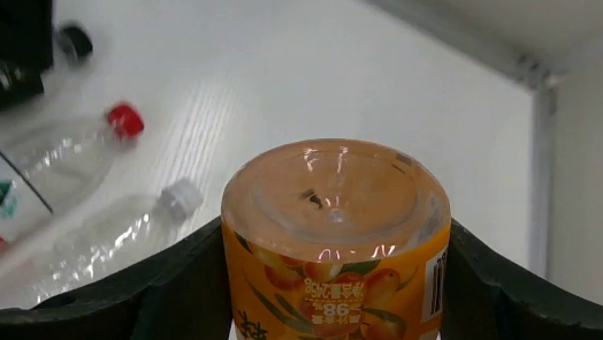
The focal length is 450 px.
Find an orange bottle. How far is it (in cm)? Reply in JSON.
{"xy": [335, 259], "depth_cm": 9.9}
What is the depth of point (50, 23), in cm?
23.1
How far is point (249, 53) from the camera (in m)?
0.509
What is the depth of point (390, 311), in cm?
10.8
